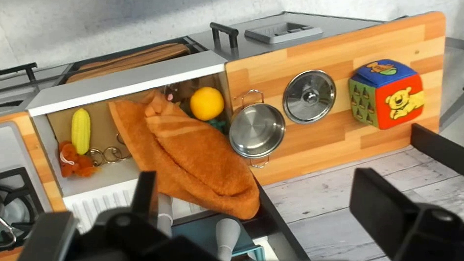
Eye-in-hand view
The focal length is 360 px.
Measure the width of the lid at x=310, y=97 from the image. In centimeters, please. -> Approximately 9.5 centimeters.
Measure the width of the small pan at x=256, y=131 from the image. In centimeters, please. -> Approximately 9.0 centimeters.
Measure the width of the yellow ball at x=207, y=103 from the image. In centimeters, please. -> Approximately 5.8 centimeters.
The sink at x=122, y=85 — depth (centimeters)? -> Approximately 58.4 centimeters.
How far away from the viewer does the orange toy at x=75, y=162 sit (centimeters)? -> Approximately 62.6 centimeters.
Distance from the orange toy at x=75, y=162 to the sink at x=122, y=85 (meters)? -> Approximately 0.161 meters.
